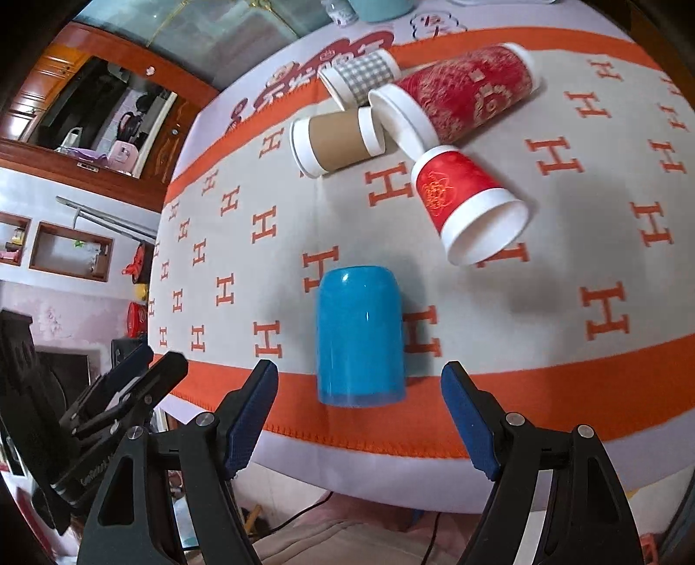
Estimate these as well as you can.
Could you tell me how long the blue cup at column 358, row 310 is in the real world? Tell me briefly. 0.11 metres.
Seen from the camera, which is farther off, the small red paper cup at column 476, row 216 or the blue cup at column 358, row 310? Tell me briefly. It would be the blue cup.
The blue cup at column 358, row 310 to the small red paper cup at column 476, row 216, how far? Tell me briefly. Roughly 0.11 metres in a straight line.
Quick check: width of the blue cup at column 358, row 310? Tell me briefly. Around 0.07 metres, I'd say.
